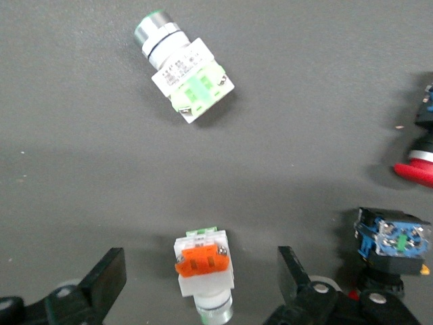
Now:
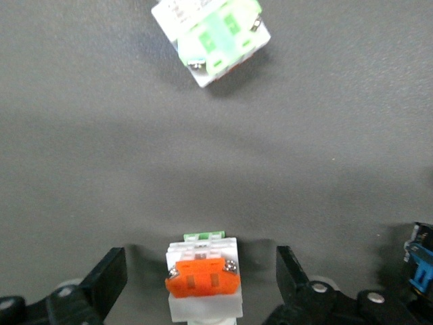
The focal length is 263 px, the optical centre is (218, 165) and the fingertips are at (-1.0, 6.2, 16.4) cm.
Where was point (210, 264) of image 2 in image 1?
[206, 250]
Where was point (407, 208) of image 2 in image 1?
[352, 198]
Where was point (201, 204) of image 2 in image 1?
[198, 208]
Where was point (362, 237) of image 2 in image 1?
[321, 222]
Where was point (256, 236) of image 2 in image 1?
[241, 228]
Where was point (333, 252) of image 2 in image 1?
[301, 236]
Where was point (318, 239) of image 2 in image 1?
[289, 226]
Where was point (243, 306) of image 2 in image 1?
[234, 279]
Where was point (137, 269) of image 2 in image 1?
[152, 258]
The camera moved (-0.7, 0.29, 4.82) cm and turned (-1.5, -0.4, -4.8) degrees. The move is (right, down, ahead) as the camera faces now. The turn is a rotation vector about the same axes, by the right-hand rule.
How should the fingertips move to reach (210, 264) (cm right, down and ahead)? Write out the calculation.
In image 1: (206, 250)
Lens distortion: small
Corrected for the turn = (206, 250) rotated by (1.5, 0.4, 4.8) degrees = (201, 241)
Shift in y = 241 - 264 = -23 px
Pixels from centre = 241 - 165 = 76 px
Depth = (focal length · move down - pixels from centre · move ahead) / shift = (263 · 0.29 - 76 · 4.82) / (-23) = (76.27 - 366.32) / (-23) = -290.05 / (-23) = 12.6 cm
Right of the camera = (x - centre x) · depth / focal length = (210 - 218) · 12.6 / 263 = -0.4 cm
Down from the camera = (y - centre y) · depth / focal length = (264 - 165) · 12.6 / 263 = 4.7 cm
Offset = (right, down, depth) - fingertips = (-0.4, 4.7, 12.6) - (-1.0, 6.2, 16.4) = (0.6, -1.5, -3.8) cm
Would closing now pinch that exact spot? maybe
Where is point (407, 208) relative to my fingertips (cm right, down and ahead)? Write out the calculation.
In image 1: (352, 198)
Lens distortion: small
Corrected for the turn = (352, 198) rotated by (1.5, 0.4, 4.8) degrees = (351, 202)
Shift in x = 351 - 407 = -56 px
Pixels from centre = 351 - 218 = 133 px
Depth = (focal length · move right - pixels from centre · move ahead) / shift = (263 · (-0.7) - 133 · 4.82) / (-56) = (-184.1 - 641.06) / (-56) = -825.16 / (-56) = 14.7 cm
Right of the camera ≈ 10.7 cm
Down from the camera ≈ 2.5 cm
Offset = (right, down, depth) - fingertips = (10.7, 2.5, 14.7) - (-1.0, 6.2, 16.4) = (11.7, -3.7, -1.7) cm
Would closing now pinch that exact spot? no
